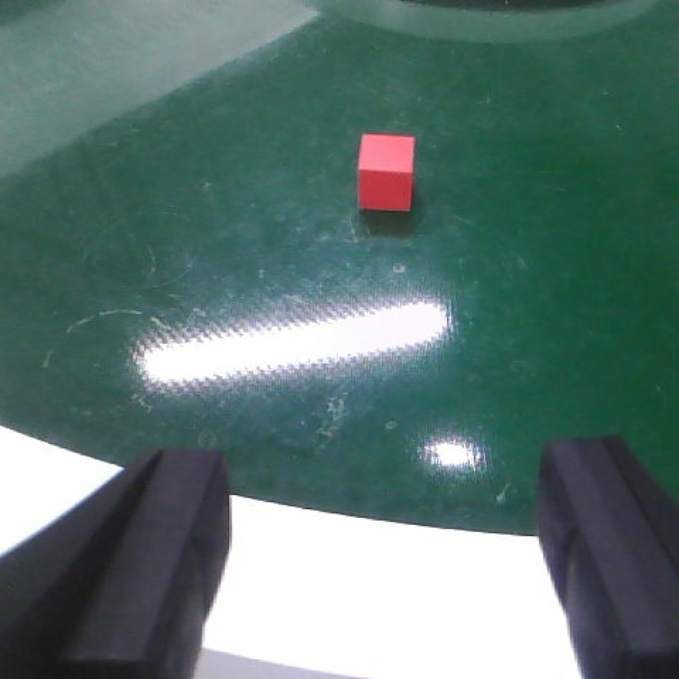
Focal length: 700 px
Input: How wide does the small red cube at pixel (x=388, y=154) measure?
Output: 3.4 centimetres
